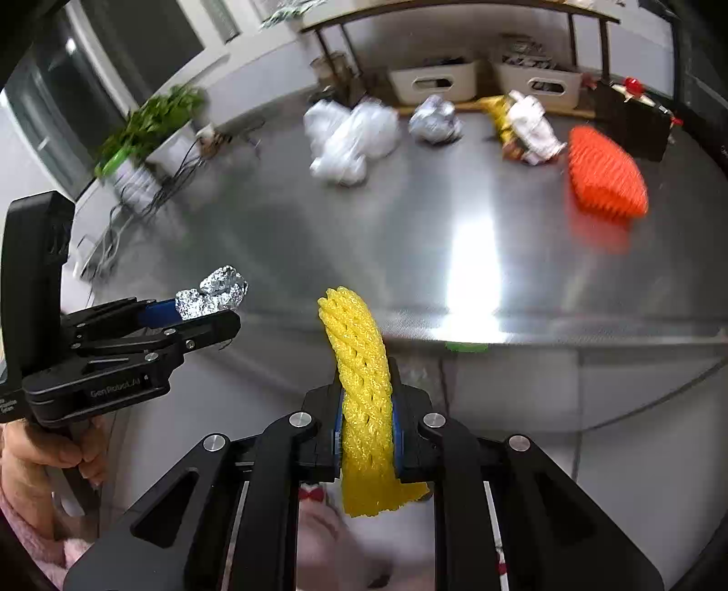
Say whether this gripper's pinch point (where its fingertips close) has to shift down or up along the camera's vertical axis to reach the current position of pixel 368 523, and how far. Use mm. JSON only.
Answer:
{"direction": "down", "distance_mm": 723}

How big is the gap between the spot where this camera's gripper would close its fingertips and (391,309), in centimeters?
7.0

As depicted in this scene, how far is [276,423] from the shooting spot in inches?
2.91

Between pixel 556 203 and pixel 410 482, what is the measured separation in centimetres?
24.3

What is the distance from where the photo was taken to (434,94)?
33.8 centimetres

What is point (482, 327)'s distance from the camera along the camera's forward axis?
16.2cm

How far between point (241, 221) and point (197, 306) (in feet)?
0.66

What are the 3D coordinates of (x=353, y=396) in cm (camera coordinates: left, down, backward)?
(0.3, 3.3, -9.1)

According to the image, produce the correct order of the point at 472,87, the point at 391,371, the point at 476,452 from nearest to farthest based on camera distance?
the point at 476,452
the point at 391,371
the point at 472,87

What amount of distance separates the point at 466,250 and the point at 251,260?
20.8cm

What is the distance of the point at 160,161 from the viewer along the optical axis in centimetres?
61.5

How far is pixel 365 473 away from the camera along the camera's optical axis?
2.90 inches

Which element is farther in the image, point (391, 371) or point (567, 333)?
point (567, 333)

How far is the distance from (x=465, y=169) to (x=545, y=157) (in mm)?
91

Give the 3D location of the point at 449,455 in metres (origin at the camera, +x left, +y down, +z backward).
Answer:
(-0.022, 0.040, -0.061)

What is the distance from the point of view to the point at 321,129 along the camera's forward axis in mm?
254

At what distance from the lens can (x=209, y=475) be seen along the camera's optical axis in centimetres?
5.0

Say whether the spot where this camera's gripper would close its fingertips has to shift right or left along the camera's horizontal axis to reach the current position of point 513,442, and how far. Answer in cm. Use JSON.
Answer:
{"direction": "right", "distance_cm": 4.1}

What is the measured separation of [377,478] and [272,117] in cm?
80.9

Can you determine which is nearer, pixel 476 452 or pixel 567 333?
pixel 476 452

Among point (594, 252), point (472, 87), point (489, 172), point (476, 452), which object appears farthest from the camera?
point (472, 87)

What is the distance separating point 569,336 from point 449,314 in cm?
8.2

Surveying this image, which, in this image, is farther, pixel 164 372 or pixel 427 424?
pixel 164 372

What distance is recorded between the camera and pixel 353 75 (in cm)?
44.5

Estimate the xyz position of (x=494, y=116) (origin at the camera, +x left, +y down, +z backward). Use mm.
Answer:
(-146, -203, -237)

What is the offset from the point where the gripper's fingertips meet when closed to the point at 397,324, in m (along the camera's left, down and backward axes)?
(-0.022, -0.020, -0.053)

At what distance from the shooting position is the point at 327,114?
0.26 metres
